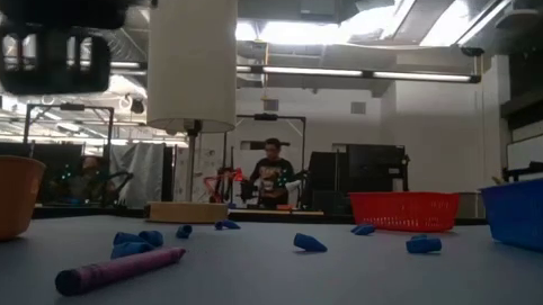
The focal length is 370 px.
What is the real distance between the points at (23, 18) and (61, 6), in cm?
1.8
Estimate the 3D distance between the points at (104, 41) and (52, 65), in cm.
3.3
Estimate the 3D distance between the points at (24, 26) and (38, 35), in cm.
0.8
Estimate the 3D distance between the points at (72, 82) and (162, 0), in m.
0.082
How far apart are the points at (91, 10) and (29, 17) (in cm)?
2.8
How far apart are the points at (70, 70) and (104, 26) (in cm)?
4.6
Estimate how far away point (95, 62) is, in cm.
23.4
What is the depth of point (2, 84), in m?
0.191
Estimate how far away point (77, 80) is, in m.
0.231
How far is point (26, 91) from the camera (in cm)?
20.2
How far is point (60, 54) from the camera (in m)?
0.207
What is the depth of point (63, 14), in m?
0.184
